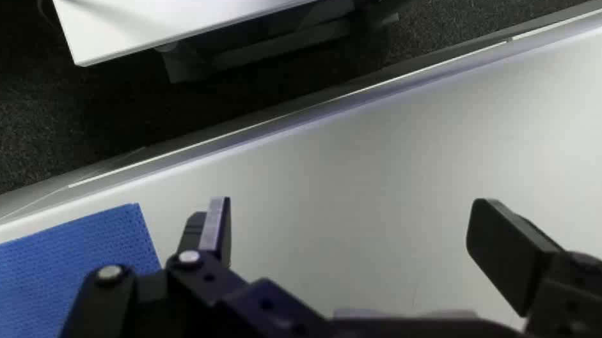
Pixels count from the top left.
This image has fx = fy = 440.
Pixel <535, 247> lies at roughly 12.6 cm from the camera.
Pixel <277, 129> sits 32.0 cm from the camera.
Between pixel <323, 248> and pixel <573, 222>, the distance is 19.1 cm.
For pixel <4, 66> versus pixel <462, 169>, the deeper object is pixel <4, 66>.
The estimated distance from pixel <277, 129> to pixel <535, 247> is 21.6 cm.
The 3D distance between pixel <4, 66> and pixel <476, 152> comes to 126.2 cm.
